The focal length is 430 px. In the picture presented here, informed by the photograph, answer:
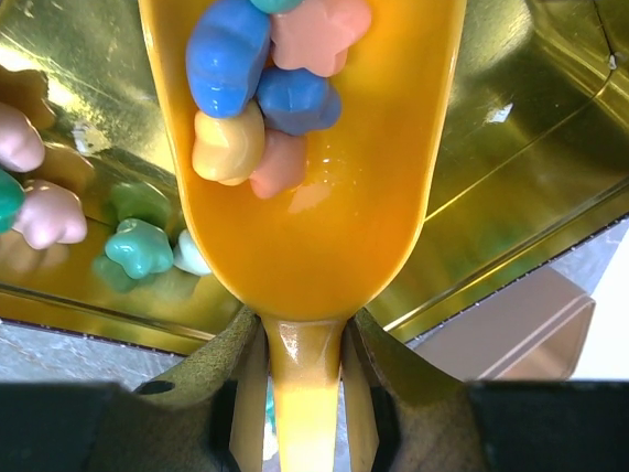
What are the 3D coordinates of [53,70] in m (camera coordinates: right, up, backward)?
(-0.075, 0.047, -0.122)

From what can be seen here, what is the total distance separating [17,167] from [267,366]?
8.7 cm

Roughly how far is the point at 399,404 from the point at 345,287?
0.176ft

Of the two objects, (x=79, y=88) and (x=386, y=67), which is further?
(x=79, y=88)

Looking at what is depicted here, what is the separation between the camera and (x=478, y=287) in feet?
0.574

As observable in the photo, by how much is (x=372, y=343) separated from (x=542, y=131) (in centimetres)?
13.4

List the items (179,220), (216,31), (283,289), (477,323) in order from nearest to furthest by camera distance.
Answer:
1. (216,31)
2. (283,289)
3. (179,220)
4. (477,323)

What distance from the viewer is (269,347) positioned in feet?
0.389

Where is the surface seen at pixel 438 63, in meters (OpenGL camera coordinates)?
(0.026, 0.037, -0.092)

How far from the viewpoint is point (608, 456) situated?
0.101 feet

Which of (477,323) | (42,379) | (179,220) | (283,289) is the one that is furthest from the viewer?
(477,323)

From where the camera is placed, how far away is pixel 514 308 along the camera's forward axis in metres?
0.364

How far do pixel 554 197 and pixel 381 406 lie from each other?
5.48 inches

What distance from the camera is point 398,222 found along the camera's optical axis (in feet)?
0.356

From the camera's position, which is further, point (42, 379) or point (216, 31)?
point (42, 379)

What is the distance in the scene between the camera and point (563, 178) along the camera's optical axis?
0.169 m

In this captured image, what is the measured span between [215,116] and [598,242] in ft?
1.609

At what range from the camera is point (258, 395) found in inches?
3.83

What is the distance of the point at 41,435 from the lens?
0.031m

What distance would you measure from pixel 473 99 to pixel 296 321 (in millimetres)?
131

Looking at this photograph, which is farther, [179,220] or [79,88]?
[179,220]

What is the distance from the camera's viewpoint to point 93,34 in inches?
4.75

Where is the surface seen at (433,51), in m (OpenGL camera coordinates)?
(0.025, 0.039, -0.091)
